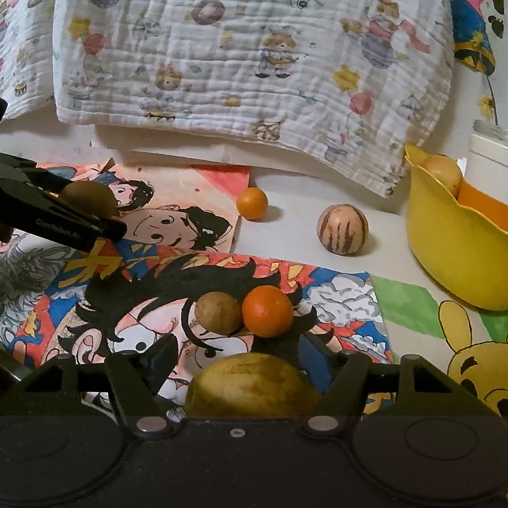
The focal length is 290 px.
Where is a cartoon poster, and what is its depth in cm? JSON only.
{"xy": [111, 300], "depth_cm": 20.5}
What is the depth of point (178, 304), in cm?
20.6
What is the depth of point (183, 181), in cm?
36.0
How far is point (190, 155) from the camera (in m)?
0.341
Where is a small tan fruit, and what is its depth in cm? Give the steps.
Position in the image: (218, 311)
Edges: (195, 305), (241, 319)
Size in pixels = sqrt((241 - 195)^2 + (319 - 305)^2) = 48 px
Actual size ≈ 3.1 cm
Distance = focal length * actual size / size in pixels = 290 * 3.1 / 48 = 18.7 cm
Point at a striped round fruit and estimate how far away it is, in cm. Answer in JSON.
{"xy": [342, 224], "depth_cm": 25.1}
